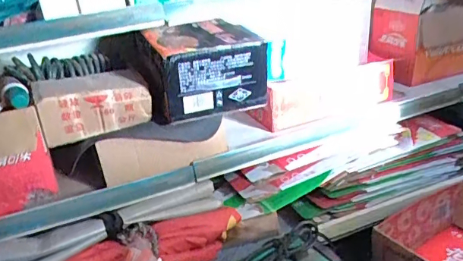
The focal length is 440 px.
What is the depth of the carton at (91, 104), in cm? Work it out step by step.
Edges: (38, 118), (148, 90)
Physical span ≈ 25.5 cm
Apparent span = √((148 - 38)² + (118 - 90)²) = 114 px
Depth = focal length × physical span / apparent span = 440 × 25.5 / 114 = 98.4 cm
